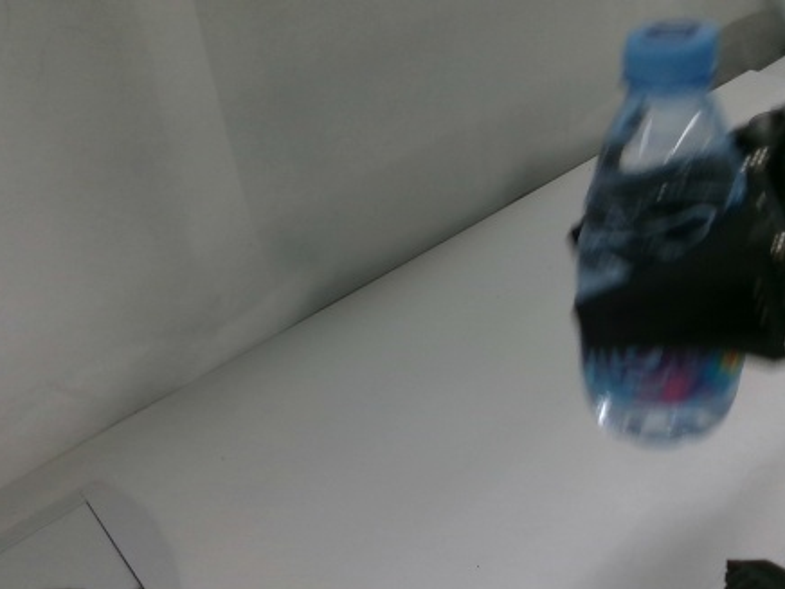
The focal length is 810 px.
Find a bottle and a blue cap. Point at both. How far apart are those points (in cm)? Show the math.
Bottle: pixel (668, 170), depth: about 24.0 cm
Blue cap: pixel (668, 51), depth: about 23.6 cm
Gap in the image plane: about 3.3 cm
Depth gap = 24.0 - 23.6 = 0.4 cm
Straight-line distance = sqrt(gap in the image plane^2 + depth gap^2) = sqrt(3.3^2 + 0.4^2) = 3.3 cm
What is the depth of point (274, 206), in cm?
54.5
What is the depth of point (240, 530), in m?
0.46
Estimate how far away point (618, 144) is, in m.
0.26
